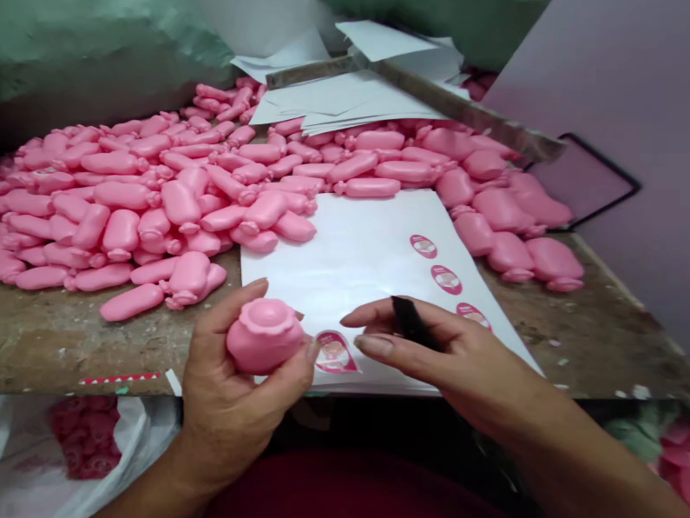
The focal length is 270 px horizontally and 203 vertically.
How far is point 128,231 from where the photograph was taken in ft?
0.894

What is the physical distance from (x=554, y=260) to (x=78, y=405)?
100.6cm

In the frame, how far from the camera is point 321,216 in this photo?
0.396 m

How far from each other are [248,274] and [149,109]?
0.585m

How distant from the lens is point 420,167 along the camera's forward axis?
0.452m

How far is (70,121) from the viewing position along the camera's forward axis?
43.5 centimetres

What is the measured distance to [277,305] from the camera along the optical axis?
12.2 centimetres

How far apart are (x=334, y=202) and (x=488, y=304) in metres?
0.247

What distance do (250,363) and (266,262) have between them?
0.667ft

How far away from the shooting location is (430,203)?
44.6 cm

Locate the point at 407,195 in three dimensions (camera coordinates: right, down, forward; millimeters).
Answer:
(81, -120, 451)

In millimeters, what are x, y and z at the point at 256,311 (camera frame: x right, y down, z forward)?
(-39, 32, 117)

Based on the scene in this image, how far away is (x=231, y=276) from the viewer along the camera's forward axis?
323 mm

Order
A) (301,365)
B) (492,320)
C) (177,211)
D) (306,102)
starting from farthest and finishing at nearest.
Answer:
1. (306,102)
2. (492,320)
3. (177,211)
4. (301,365)

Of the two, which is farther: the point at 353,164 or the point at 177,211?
the point at 353,164

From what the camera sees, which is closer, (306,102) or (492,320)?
(492,320)

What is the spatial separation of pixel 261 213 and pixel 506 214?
0.990ft

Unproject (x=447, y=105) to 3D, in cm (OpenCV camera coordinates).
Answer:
(13.5, -29.2, 48.0)

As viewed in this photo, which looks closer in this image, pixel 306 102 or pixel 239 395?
pixel 239 395

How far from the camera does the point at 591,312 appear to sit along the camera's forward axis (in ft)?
1.263

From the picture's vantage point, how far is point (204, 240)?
306 millimetres

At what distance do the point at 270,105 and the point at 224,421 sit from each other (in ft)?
2.358

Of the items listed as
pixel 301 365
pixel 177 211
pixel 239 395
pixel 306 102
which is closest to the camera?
pixel 239 395
